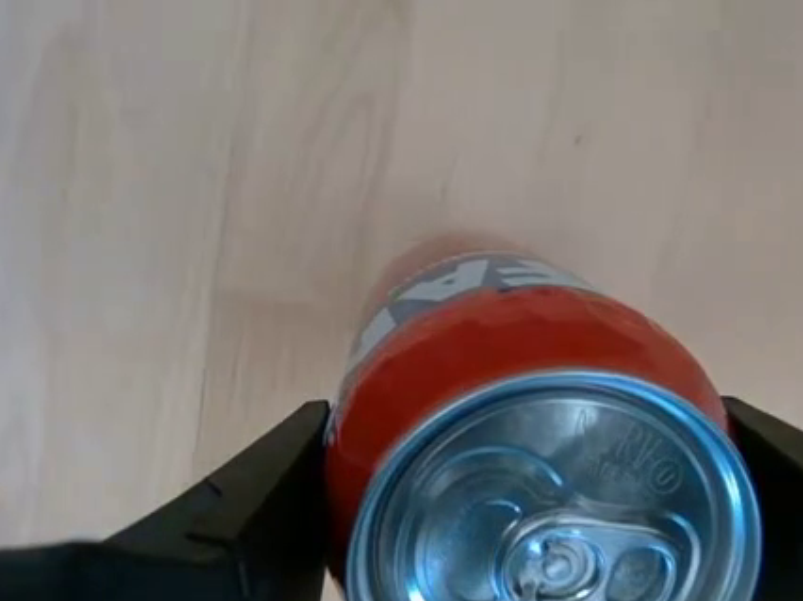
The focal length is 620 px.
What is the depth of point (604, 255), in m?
0.203
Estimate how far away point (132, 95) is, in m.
0.182
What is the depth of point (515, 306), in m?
0.085
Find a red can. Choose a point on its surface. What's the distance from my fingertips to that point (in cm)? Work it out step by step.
Where the fingertips would meet: pixel (522, 443), depth ≈ 10.9 cm
Red can: pixel (487, 323), depth ≈ 8.3 cm
Forward = object depth - fingertip depth = 8.3 - 10.9 = -2.6 cm
Right of the fingertips ≈ -0.7 cm
Down from the fingertips ≈ -2.1 cm
Total distance = √(forward² + right² + down²) = √((-2.6)² + (-0.7)² + (-2.1)²) = 3.4 cm
